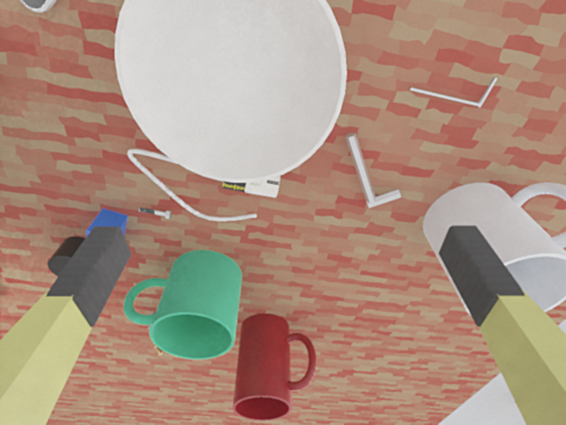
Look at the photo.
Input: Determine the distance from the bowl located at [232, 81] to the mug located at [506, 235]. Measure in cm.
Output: The vector from the bowl located at [232, 81] to the mug located at [506, 235] has a length of 25.2 centimetres.
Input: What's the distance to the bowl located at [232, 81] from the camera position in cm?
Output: The distance from the camera to the bowl located at [232, 81] is 25.2 centimetres.
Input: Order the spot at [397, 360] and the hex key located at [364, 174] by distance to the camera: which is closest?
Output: Looking at the spot at [397, 360] and the hex key located at [364, 174], the camera sits closer to the hex key located at [364, 174].
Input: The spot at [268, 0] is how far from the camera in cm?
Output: The camera is separated from the spot at [268, 0] by 21.2 centimetres.
